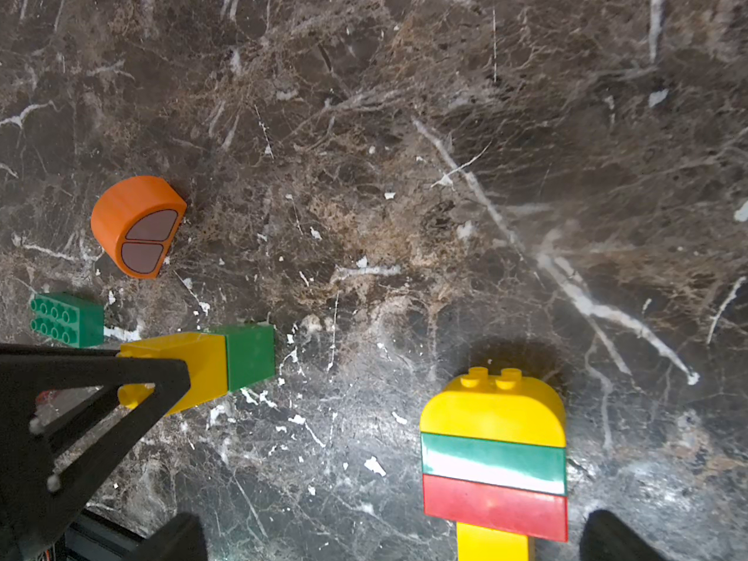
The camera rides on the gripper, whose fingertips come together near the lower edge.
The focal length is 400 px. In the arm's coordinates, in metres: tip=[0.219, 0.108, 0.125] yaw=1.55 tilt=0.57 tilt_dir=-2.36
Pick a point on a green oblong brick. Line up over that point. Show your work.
Green oblong brick: at (529, 467)
Spot straight below the gripper: (477, 416)
Error right in the picture ≈ 0.022 m
Error up in the picture ≈ -0.018 m
Picture right, in the arm's axes = (cos(yaw), sin(yaw)) = (cos(1.55), sin(1.55)) = (0.021, 1.000)
Picture up, in the arm's axes = (-sin(yaw), cos(yaw)) = (-1.000, 0.021)
Move = error right * picture right + error up * picture up = 0.022 * (0.021, 1.000) + (-0.018) * (-1.000, 0.021) = (0.018, 0.022) m
Goal = tip + move = (0.219, 0.108) + (0.018, 0.022) = (0.237, 0.130) m
Distance to move = sqrt(0.018^2 + 0.022^2) = 0.028 m
Lined up to begin with (within 0.02 m)? 0.028 >= 0.02, so no
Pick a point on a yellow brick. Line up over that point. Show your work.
Yellow brick: at (494, 553)
Spot straight below the gripper: (477, 416)
Error right in the picture ≈ 0.008 m
Error up in the picture ≈ -0.059 m
Picture right, in the arm's axes = (cos(yaw), sin(yaw)) = (cos(1.55), sin(1.55)) = (0.021, 1.000)
Picture up, in the arm's axes = (-sin(yaw), cos(yaw)) = (-1.000, 0.021)
Move = error right * picture right + error up * picture up = 0.008 * (0.021, 1.000) + (-0.059) * (-1.000, 0.021) = (0.059, 0.007) m
Goal = tip + move = (0.219, 0.108) + (0.059, 0.007) = (0.278, 0.115) m
Distance to move = sqrt(0.059^2 + 0.007^2) = 0.059 m
Lined up to begin with (within 0.02 m)? 0.059 >= 0.02, so no
